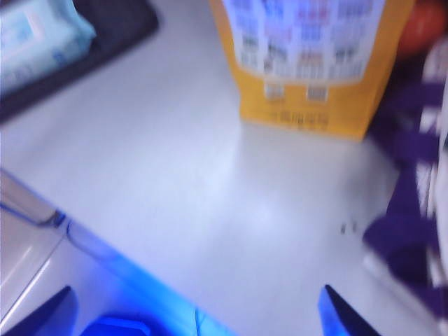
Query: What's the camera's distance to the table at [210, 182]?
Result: 38.5 cm.
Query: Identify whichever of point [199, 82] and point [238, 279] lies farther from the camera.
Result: Point [199, 82].
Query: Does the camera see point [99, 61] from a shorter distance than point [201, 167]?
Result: No.
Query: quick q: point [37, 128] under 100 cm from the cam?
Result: Yes.
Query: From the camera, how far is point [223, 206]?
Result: 37.1 cm.
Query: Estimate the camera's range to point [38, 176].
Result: 42.3 cm.
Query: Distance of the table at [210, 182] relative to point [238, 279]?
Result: 11.6 cm.
